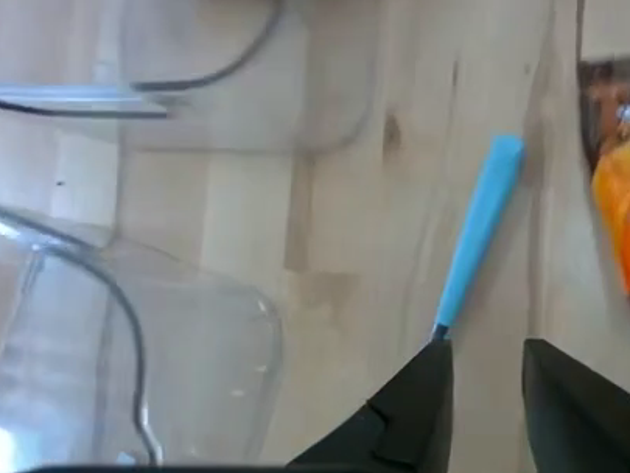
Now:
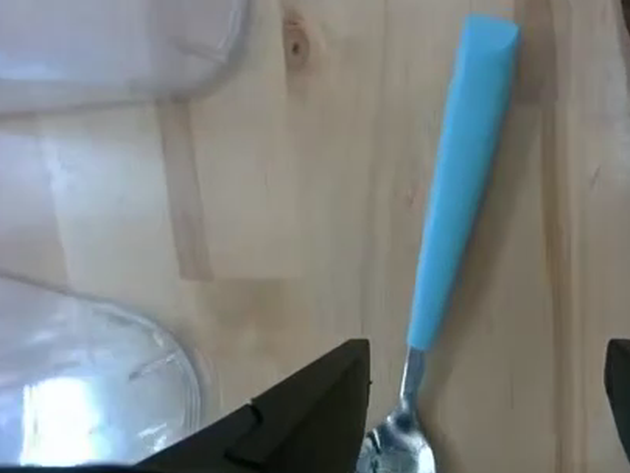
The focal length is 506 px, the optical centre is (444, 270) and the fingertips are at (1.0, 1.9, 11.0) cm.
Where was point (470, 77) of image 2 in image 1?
[493, 168]
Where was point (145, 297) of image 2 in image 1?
[254, 278]
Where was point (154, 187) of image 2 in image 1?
[280, 207]
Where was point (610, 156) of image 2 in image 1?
[570, 219]
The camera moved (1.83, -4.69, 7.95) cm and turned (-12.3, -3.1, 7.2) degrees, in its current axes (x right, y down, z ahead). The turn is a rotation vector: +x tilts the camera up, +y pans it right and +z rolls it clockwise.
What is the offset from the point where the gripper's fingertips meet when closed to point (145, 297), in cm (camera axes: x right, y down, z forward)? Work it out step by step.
In image 1: (254, 278)
Lens distortion: small
With the camera's turn undone = (254, 278) rotated by (12.3, 3.1, -7.2) degrees = (278, 191)
Shift in x = 278 − 145 = 133 px
Pixels from centre = 278 − 444 = -166 px
Depth = (focal length × move right − pixels from centre × move ahead) ÷ shift = (506 × 1.83 − (-166) × 7.95) ÷ 133 = (925.98 − (-1319.7)) ÷ 133 = 2245.68 ÷ 133 = 16.9 cm
Right of the camera = (x − centre x) × depth ÷ focal length = (145 − 444) × 16.9 ÷ 506 = -10.0 cm
Down from the camera = (y − centre y) × depth ÷ focal length = (297 − 270) × 16.9 ÷ 506 = 0.9 cm
From the fingertips = (right, down, depth) − fingertips = (-10.0, 0.9, 16.9) − (1.0, 1.9, 11.0) = (-11.0, -1.0, 5.9) cm
Between the fingers? no
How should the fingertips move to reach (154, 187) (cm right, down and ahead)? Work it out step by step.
In image 1: (280, 207)
Lens distortion: small
With the camera's turn undone = (280, 207) rotated by (12.3, 3.1, -7.2) degrees = (289, 115)
Shift in x = 289 − 154 = 135 px
Pixels from centre = 289 − 444 = -155 px
Depth = (focal length × move right − pixels from centre × move ahead) ÷ shift = (506 × 1.83 − (-155) × 7.95) ÷ 135 = (925.98 − (-1232.25)) ÷ 135 = 2158.23 ÷ 135 = 16.0 cm
Right of the camera ≈ -9.3 cm
Down from the camera ≈ -2.7 cm
From the fingertips = (right, down, depth) − fingertips = (-9.3, -2.7, 16.0) − (1.0, 1.9, 11.0) = (-10.3, -4.6, 5.0) cm
Between the fingers? no
